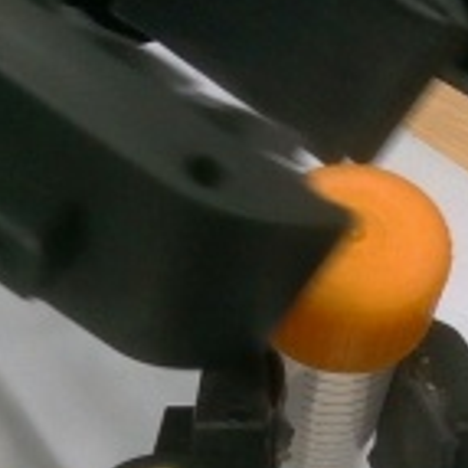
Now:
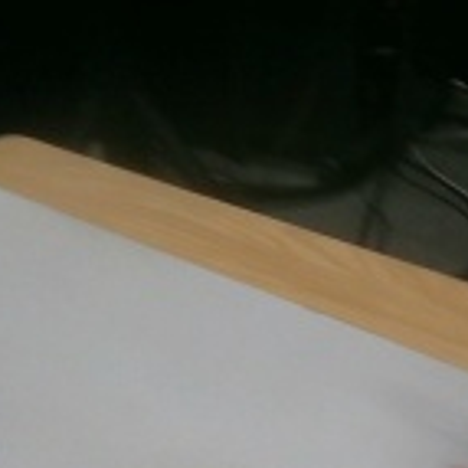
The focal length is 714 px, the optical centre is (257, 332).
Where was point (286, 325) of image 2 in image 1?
out of view
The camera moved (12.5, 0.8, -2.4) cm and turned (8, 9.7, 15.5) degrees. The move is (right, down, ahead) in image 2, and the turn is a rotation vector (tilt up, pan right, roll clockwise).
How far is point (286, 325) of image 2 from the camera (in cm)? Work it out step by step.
Same point in image 1: out of view, so can't triangulate
Estimated depth ≈ 40.3 cm
